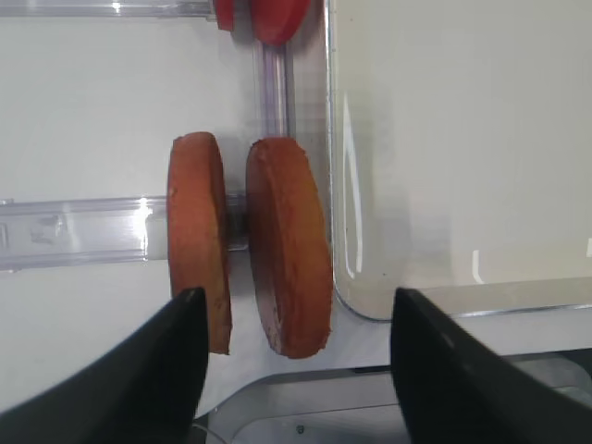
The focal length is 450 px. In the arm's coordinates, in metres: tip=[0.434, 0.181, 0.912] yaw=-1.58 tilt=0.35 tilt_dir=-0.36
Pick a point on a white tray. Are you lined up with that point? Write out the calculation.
White tray: pixel (444, 140)
Going straight down, the gripper lands at: (287, 280)
Gap right in the picture ≈ 0.102 m
Gap up in the picture ≈ 0.057 m
Picture right, in the arm's axes = (cos(yaw), sin(yaw)) = (cos(-1.58), sin(-1.58)) = (-0.009, -1.000)
Picture up, in the arm's axes = (-sin(yaw), cos(yaw)) = (1.000, -0.009)
Move = gap right × picture right + gap up × picture up = 0.102 × (-0.009, -1.000) + 0.057 × (1.000, -0.009) = (0.056, -0.103) m
Goal = tip + move = (0.434, 0.181) + (0.056, -0.103) = (0.490, 0.078) m
Length of the move = √(0.056² + (-0.103)²) = 0.117 m
Lined up (within 0.02 m)? 0.117 ≥ 0.02, so no
